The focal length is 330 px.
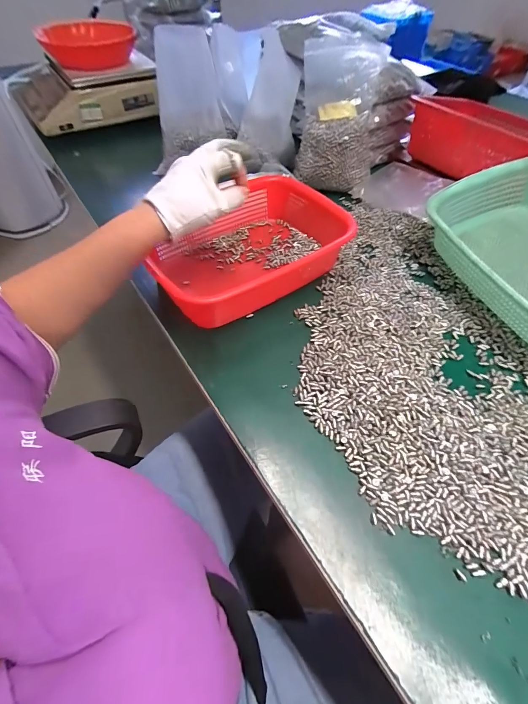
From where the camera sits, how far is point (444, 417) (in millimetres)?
352

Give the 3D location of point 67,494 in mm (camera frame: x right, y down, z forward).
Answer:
(-148, 107, 245)

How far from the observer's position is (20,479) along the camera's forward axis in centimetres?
22.3

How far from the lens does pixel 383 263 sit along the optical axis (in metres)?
0.52

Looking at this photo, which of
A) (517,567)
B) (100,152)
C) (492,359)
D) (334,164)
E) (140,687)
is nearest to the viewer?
(140,687)

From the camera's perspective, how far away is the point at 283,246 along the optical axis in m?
0.54

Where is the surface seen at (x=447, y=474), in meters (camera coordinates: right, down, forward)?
(0.179, 0.119, 0.318)

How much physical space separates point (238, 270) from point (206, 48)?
496mm

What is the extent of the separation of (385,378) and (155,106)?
953mm

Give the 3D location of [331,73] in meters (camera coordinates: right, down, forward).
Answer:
(0.125, -0.514, 0.601)

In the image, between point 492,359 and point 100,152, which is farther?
point 100,152

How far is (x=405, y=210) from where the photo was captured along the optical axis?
1.849 feet

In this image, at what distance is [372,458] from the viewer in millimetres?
326

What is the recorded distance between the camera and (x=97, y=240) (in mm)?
347

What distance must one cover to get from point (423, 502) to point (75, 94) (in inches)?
43.02

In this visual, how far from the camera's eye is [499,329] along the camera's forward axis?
16.75 inches

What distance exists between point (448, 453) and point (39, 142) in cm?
239.8

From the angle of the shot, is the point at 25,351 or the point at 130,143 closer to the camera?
the point at 25,351

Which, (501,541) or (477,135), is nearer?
(501,541)

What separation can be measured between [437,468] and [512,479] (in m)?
0.07

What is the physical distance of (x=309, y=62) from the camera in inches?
22.64

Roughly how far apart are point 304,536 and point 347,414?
12.9 centimetres

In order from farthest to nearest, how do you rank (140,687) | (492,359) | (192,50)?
(192,50) → (492,359) → (140,687)
